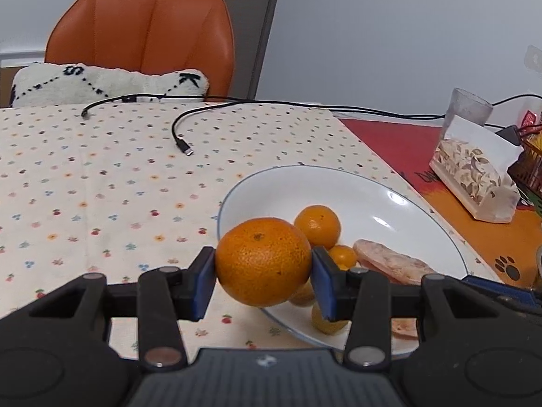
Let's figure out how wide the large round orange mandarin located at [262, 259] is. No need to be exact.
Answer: Approximately 39mm.
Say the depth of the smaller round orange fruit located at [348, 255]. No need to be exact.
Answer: Approximately 254mm.
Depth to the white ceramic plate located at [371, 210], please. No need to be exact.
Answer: Approximately 324mm.
